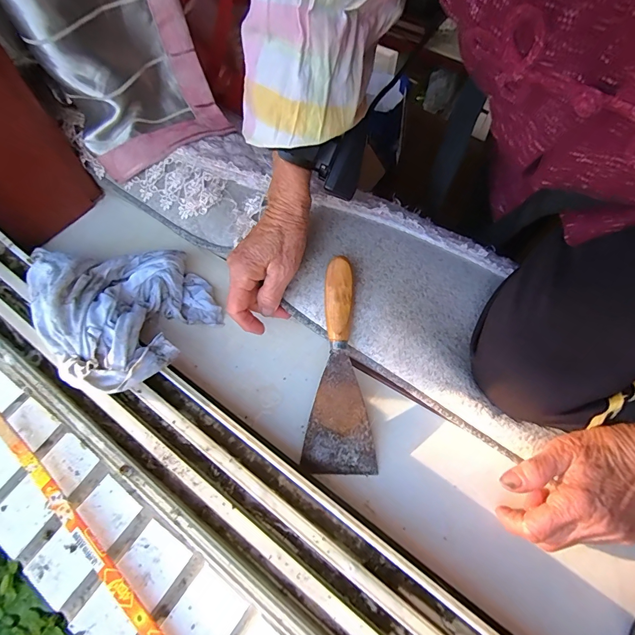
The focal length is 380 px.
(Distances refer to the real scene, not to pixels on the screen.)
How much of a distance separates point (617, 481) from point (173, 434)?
36.1 cm

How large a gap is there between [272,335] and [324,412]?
10.7 cm

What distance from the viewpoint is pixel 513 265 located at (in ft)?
1.448

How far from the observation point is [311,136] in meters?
0.302

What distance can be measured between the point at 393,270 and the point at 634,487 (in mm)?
259

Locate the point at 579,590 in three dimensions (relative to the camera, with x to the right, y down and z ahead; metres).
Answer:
(0.213, 0.221, 0.306)

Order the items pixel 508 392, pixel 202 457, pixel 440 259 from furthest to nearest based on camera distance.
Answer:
pixel 440 259
pixel 202 457
pixel 508 392

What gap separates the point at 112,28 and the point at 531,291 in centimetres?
48.8

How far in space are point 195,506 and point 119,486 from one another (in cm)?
8.5

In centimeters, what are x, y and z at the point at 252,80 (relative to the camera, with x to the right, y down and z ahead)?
(-5.2, -18.9, 30.1)

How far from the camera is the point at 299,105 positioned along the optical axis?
288 mm

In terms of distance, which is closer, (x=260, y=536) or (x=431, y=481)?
(x=260, y=536)

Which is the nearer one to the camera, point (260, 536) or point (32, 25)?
point (260, 536)

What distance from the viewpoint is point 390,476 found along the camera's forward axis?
0.347m

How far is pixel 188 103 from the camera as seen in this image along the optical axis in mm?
480

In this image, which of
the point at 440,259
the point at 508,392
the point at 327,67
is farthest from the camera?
the point at 440,259

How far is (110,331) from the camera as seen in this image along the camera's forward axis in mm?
354

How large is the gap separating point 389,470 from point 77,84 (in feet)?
1.632

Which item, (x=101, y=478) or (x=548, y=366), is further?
(x=101, y=478)

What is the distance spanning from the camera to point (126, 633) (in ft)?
0.995

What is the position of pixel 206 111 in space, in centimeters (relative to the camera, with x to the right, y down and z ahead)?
(-14.7, -27.2, 49.9)

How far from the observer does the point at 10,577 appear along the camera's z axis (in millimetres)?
766

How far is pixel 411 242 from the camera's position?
420 millimetres
